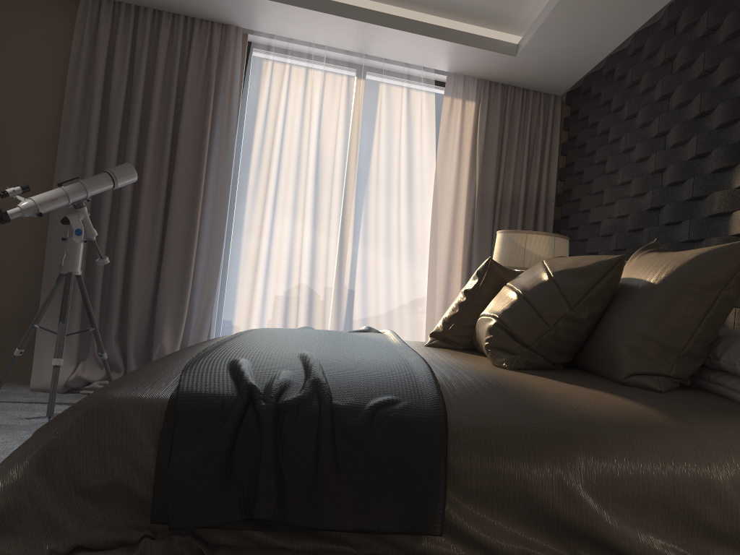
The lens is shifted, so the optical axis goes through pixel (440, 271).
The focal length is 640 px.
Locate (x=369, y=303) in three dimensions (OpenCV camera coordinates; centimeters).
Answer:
(-51, 23, 462)

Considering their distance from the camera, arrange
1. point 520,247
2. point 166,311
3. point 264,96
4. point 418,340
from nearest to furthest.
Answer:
point 520,247 < point 166,311 < point 264,96 < point 418,340

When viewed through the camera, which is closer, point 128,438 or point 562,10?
point 128,438

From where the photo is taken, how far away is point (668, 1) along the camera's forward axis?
337cm

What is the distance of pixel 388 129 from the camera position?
4.69 meters

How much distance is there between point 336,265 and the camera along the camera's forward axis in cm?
461

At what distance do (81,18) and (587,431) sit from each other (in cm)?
420

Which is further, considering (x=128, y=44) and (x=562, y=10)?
(x=128, y=44)

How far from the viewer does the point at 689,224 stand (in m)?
2.96

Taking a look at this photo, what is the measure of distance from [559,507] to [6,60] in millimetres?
4389

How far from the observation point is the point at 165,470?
1202 mm

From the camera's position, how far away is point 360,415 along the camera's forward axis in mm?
1321

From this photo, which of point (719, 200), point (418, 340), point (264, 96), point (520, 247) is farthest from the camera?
point (418, 340)

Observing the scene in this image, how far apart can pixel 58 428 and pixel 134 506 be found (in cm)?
21

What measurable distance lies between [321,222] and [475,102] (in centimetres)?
154

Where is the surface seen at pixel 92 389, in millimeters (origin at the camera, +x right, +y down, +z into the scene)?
(-2143, 727, 3916)

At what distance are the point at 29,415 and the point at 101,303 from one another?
3.17ft

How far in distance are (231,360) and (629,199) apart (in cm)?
271

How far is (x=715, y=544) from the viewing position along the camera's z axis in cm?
140

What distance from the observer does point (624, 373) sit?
1.83 metres

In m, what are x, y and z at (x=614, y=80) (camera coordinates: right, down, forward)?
(1.12, -1.22, 4.08)

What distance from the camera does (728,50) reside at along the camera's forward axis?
2.84 meters

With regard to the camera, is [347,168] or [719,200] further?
[347,168]
